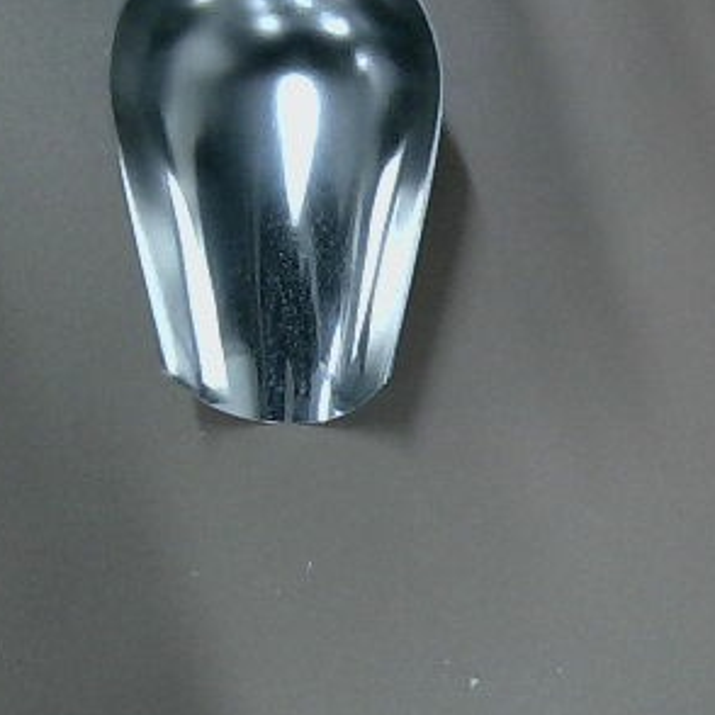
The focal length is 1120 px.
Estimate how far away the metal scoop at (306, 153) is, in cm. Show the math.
Physical span: about 9.1 cm
Edges: (120, 153), (436, 153)
Span in pixels = 436 - 120 = 316 px
Depth = focal length * physical span / span in pixels = 1120 * 9.1 / 316 = 32.3 cm
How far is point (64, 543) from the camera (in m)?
0.353
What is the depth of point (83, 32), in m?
0.358
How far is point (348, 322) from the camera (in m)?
0.339
